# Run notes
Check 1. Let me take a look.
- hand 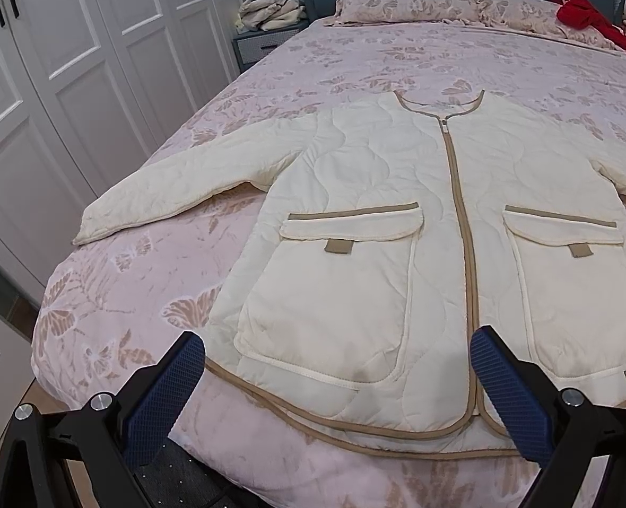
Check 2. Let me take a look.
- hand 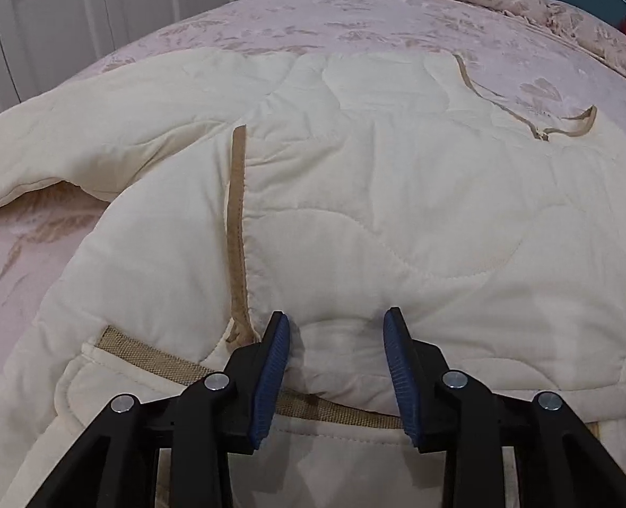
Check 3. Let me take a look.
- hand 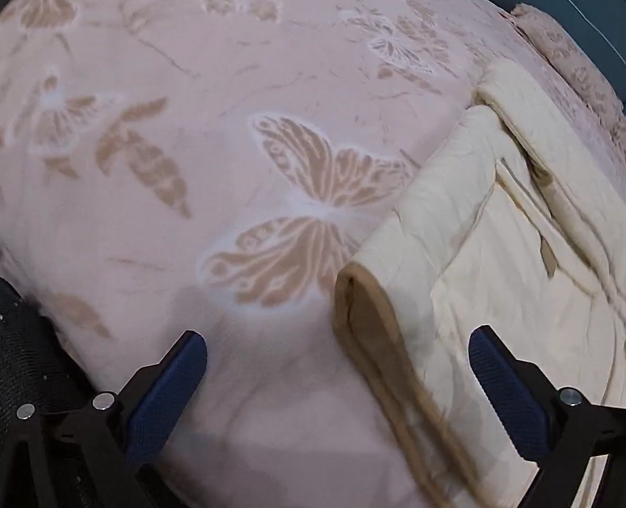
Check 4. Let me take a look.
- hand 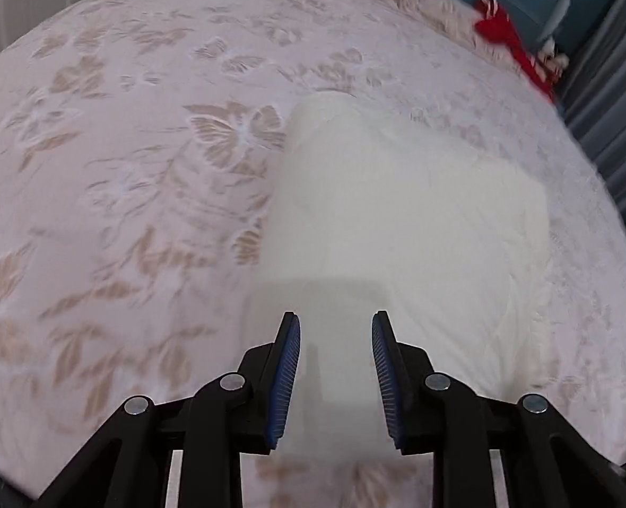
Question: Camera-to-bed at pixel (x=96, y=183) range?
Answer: Seen from the camera, the bed at pixel (x=96, y=183) lies at a depth of 261 mm.

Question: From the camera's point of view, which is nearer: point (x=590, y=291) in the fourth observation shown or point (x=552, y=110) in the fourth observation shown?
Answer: Point (x=590, y=291) in the fourth observation shown and point (x=552, y=110) in the fourth observation shown differ in depth, and the closer of them is point (x=590, y=291) in the fourth observation shown.

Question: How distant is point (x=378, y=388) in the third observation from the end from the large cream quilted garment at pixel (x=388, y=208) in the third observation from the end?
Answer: Measured point to point, the large cream quilted garment at pixel (x=388, y=208) in the third observation from the end and point (x=378, y=388) in the third observation from the end are 76 mm apart.

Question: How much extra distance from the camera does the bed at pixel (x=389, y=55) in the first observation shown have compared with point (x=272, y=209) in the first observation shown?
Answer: Relative to point (x=272, y=209) in the first observation shown, the bed at pixel (x=389, y=55) in the first observation shown is further back by 416 mm.

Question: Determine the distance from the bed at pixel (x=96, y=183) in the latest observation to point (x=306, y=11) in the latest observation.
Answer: The real-world distance between the bed at pixel (x=96, y=183) in the latest observation and point (x=306, y=11) in the latest observation is approximately 691 mm.

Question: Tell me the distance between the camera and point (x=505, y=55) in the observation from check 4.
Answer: The distance from the camera to point (x=505, y=55) in the observation from check 4 is 1125 mm.

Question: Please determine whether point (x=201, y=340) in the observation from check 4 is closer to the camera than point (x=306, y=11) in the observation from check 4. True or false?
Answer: True.

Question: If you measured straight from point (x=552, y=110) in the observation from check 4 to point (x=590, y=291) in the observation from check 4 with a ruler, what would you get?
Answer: The straight-line distance between point (x=552, y=110) in the observation from check 4 and point (x=590, y=291) in the observation from check 4 is 1188 mm.

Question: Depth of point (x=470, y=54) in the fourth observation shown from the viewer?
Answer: The distance between the lens and point (x=470, y=54) in the fourth observation shown is 1029 mm.

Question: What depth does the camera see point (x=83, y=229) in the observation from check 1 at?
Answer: Looking through the camera, point (x=83, y=229) in the observation from check 1 is about 503 mm away.

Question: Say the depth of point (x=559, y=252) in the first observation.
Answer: Point (x=559, y=252) in the first observation lies at roughly 272 mm from the camera.

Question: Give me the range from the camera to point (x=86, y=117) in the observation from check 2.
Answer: Point (x=86, y=117) in the observation from check 2 appears at a camera distance of 180 mm.

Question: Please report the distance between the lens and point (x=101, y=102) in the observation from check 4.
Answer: Along the camera's viewing axis, point (x=101, y=102) in the observation from check 4 is 309 mm out.

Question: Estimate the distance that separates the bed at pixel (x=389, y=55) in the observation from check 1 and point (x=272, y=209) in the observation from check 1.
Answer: The segment joining the bed at pixel (x=389, y=55) in the observation from check 1 and point (x=272, y=209) in the observation from check 1 has a length of 728 mm.

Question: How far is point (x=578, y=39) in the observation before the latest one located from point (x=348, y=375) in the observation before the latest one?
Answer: The 3D distance between point (x=578, y=39) in the observation before the latest one and point (x=348, y=375) in the observation before the latest one comes to 1822 mm.

